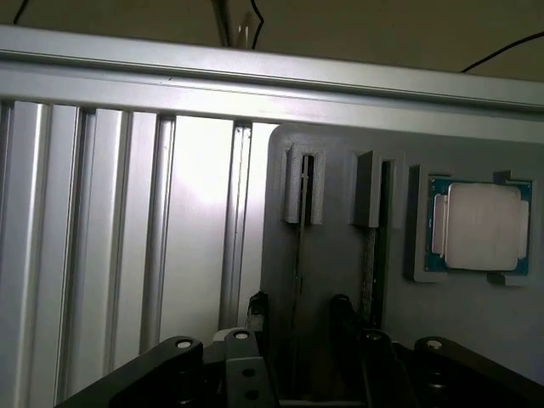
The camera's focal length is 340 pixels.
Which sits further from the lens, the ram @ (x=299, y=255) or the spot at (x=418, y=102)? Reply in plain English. Comparing the spot at (x=418, y=102) with the ram @ (x=299, y=255), the object at greater depth is the spot at (x=418, y=102).
